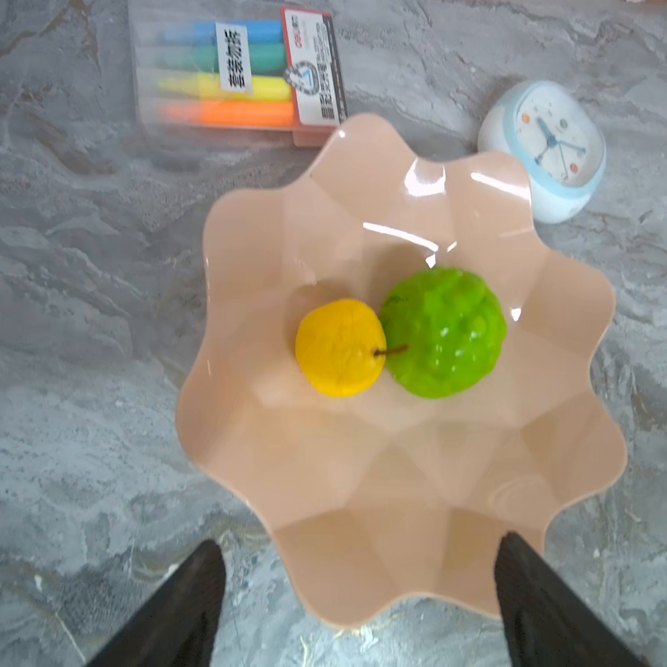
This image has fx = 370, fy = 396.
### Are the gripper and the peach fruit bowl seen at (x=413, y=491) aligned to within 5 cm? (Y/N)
N

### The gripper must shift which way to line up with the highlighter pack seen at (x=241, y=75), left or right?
Left

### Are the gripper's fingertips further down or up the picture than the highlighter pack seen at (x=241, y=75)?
Down

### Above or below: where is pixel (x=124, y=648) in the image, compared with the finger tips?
Below

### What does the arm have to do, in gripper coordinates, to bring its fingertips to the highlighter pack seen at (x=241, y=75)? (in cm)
Left: 7.4 cm; up: 12.5 cm; forward: 23.5 cm

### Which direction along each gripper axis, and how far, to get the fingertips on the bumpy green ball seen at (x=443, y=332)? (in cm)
Right: 4.6 cm; up: 0.4 cm; forward: 11.7 cm

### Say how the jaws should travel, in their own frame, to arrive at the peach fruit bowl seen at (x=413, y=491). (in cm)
Right: 3.5 cm; down: 8.9 cm; forward: 10.4 cm

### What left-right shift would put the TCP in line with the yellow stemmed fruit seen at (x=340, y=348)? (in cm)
Left: 0.8 cm

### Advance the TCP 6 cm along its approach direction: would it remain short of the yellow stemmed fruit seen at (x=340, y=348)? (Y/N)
Y

